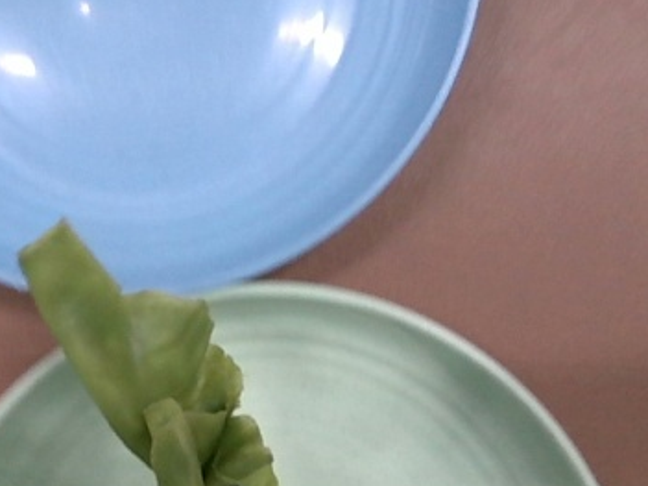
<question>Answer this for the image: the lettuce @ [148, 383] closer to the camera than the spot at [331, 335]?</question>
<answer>yes</answer>
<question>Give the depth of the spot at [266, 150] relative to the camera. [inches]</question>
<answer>8.0in, roughly.</answer>
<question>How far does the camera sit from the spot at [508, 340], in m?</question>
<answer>Roughly 0.209m from the viewpoint.</answer>
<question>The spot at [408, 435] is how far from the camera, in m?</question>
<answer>I'd say 0.201m.</answer>
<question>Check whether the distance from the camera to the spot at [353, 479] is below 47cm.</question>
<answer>yes</answer>
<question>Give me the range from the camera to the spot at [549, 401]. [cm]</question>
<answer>Its depth is about 20.8cm.</answer>
